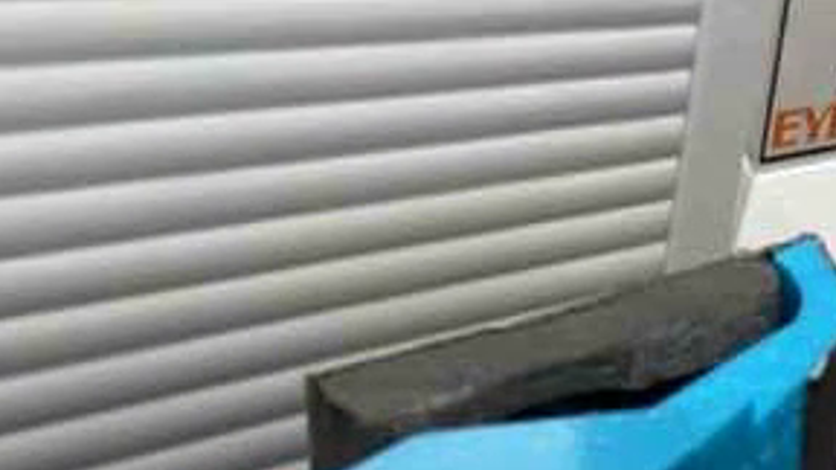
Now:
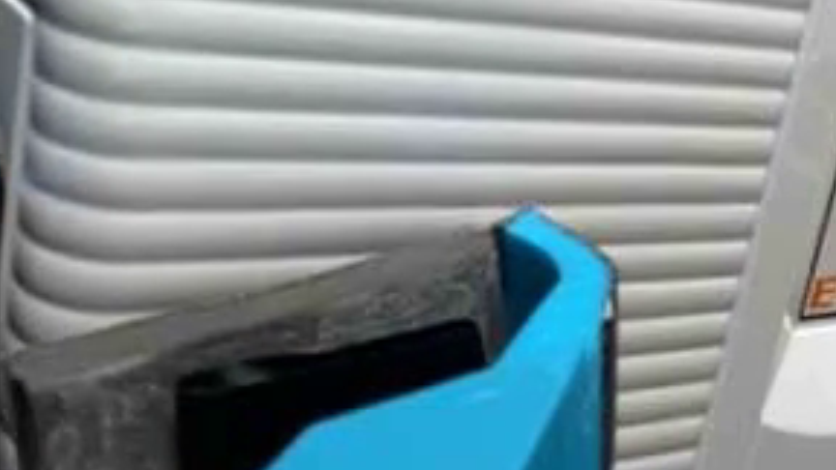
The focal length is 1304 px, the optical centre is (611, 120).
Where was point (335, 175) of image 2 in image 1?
[141, 24]
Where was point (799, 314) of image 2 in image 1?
[760, 157]
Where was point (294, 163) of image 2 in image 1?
[81, 11]
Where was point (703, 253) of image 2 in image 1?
[638, 93]
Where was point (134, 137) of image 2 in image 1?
out of view
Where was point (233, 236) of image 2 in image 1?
[11, 113]
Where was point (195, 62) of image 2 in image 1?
out of view
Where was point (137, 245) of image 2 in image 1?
out of view
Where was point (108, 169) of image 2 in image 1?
out of view
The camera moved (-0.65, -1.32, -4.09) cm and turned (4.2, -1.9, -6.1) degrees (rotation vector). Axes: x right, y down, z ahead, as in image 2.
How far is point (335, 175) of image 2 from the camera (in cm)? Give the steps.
In image 1: (141, 24)
Lens distortion: small
Without the rotation = (141, 24) rotated by (-4.2, 1.9, 6.1) degrees = (199, 74)
Shift in x = 199 - 335 = -136 px
Pixels from centre = 199 - 611 = -412 px
Depth = (focal length * move right - pixels from centre * move ahead) / shift = (1304 * (-0.65) - (-412) * (-4.09)) / (-136) = (-847.6 - 1685.08) / (-136) = -2532.68 / (-136) = 18.6 cm
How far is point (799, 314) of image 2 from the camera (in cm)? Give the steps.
In image 1: (760, 157)
Lens distortion: small
Without the rotation = (760, 157) rotated by (-4.2, 1.9, 6.1) degrees = (795, 271)
Shift in y = 271 - 314 = -43 px
Pixels from centre = 271 - 120 = 151 px
Depth = (focal length * move down - pixels from centre * move ahead) / shift = (1304 * (-1.32) - 151 * (-4.09)) / (-43) = (-1721.28 - (-617.59)) / (-43) = -1103.69 / (-43) = 25.7 cm
